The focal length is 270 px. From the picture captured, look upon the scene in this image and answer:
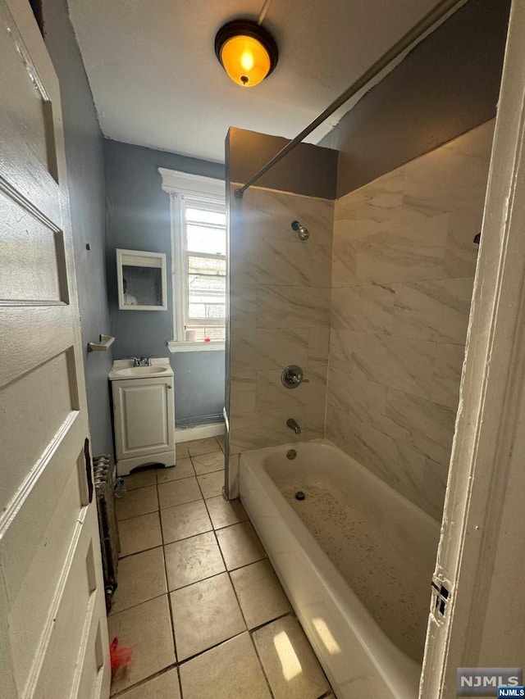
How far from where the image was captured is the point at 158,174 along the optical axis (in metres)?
2.36

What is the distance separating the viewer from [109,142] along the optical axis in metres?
2.19

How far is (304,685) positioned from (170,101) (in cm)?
305

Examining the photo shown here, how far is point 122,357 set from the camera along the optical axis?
8.05ft

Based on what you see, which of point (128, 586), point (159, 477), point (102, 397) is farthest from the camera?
point (159, 477)

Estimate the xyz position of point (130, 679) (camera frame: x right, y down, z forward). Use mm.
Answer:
(-494, 1232, 994)

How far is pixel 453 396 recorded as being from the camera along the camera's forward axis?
48.3 inches

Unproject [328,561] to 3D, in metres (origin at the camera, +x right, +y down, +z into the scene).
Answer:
(0.26, 0.85, 1.07)

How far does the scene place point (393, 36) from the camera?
4.26ft

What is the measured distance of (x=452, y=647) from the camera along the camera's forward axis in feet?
1.40

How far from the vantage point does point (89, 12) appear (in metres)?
1.20

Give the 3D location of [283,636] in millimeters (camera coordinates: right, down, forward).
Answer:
(89, 1222, 1135)

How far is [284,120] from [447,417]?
2.16 m

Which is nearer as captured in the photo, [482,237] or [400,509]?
[482,237]

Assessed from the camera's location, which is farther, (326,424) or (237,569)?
(326,424)

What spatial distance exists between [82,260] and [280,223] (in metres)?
1.20

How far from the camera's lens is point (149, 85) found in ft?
5.28

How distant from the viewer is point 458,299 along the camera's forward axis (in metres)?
1.18

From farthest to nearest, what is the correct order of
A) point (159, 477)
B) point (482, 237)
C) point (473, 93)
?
1. point (159, 477)
2. point (473, 93)
3. point (482, 237)

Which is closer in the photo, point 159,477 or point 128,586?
point 128,586

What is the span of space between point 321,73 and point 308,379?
1.84 meters

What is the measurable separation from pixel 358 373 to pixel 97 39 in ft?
7.52

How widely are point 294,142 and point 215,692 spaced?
2.29 m
